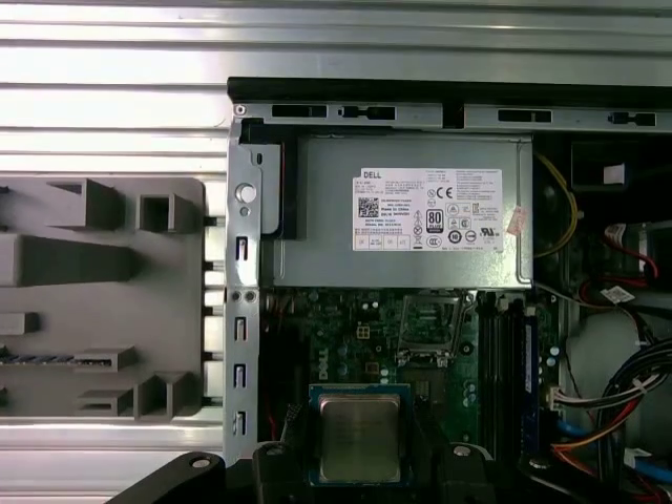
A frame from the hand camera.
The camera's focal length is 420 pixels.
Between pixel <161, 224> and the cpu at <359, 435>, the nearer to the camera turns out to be the cpu at <359, 435>.
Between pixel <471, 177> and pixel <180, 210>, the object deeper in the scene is pixel <180, 210>.
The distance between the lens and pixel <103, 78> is 0.37 m.
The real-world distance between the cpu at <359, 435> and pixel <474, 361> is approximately 0.23 m.
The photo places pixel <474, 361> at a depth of 0.35 m.
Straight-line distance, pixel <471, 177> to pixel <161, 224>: 0.25 m.
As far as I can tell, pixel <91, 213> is 0.33 m from the camera.
